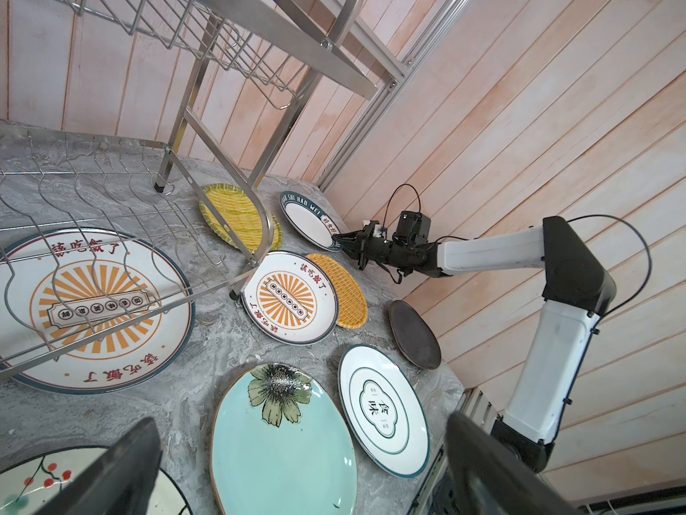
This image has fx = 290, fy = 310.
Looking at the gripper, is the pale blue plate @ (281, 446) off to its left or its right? left
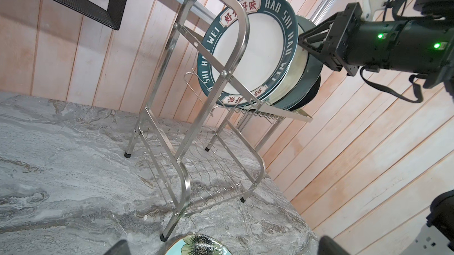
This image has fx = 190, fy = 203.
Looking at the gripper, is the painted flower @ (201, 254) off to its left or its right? left
